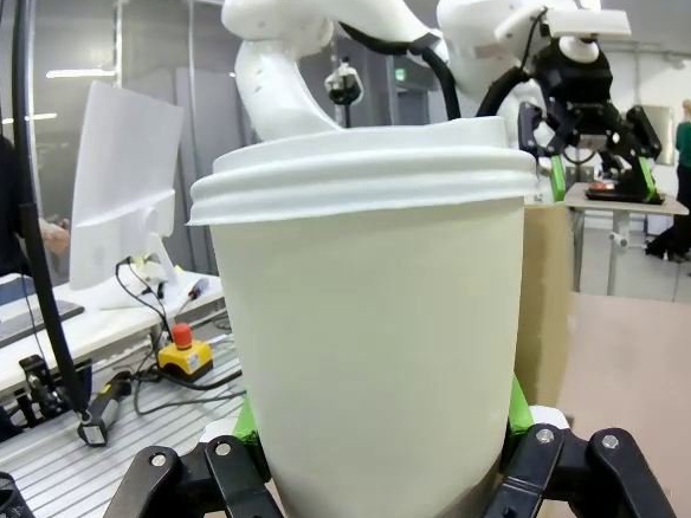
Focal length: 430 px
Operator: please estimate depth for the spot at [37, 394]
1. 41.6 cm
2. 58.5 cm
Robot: 2
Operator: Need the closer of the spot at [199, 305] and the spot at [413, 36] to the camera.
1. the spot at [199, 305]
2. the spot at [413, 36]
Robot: 2
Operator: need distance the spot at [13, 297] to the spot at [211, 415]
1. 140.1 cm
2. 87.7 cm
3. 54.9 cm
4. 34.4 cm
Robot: 2
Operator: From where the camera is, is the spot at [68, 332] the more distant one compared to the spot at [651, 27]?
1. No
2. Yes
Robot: 1
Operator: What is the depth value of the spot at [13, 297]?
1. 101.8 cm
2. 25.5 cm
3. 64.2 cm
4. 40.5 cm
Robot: 1
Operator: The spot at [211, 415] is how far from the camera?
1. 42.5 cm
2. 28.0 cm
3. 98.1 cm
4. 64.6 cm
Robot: 4
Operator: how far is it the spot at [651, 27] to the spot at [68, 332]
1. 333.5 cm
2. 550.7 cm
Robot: 2
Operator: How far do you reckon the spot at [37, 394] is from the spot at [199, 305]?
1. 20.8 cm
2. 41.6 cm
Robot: 2
